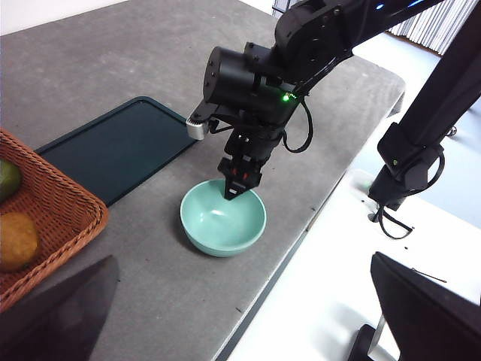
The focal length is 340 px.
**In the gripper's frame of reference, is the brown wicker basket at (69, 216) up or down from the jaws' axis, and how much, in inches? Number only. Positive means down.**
5.3

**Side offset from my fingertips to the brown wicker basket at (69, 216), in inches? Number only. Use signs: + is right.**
-9.4

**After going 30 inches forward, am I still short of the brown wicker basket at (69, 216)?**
No.

